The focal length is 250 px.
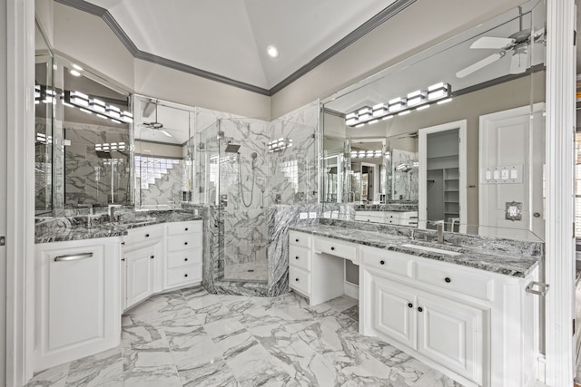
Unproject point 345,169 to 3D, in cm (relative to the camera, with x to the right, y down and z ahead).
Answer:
(69, -30, 321)

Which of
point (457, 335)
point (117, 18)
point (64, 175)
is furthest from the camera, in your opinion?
point (117, 18)

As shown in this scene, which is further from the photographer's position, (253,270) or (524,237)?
(253,270)

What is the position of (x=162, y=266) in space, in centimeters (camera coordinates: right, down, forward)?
(-154, 88, 305)

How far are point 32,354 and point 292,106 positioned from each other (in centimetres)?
389

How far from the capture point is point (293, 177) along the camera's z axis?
4.02m

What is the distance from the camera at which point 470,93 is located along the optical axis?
2.03 meters

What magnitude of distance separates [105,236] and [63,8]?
2363 millimetres

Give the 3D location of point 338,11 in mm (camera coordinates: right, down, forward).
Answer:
(553, -2119, 2955)

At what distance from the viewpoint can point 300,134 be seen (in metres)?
3.88

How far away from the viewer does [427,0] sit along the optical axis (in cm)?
231

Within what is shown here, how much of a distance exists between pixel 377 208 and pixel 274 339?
5.40 feet

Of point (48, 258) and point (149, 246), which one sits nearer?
point (48, 258)

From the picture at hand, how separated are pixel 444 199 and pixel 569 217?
2.43 ft

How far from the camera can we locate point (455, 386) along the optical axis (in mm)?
1633

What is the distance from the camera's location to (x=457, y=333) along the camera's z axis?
163cm

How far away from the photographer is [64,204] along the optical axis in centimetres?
246

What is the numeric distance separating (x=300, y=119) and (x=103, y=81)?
2.52 meters

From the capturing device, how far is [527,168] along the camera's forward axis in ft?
5.82

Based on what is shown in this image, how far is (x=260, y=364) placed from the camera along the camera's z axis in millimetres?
1845

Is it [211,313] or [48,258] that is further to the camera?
[211,313]

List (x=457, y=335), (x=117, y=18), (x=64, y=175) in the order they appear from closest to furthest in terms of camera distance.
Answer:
1. (x=457, y=335)
2. (x=64, y=175)
3. (x=117, y=18)

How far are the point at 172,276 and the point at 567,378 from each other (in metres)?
3.56
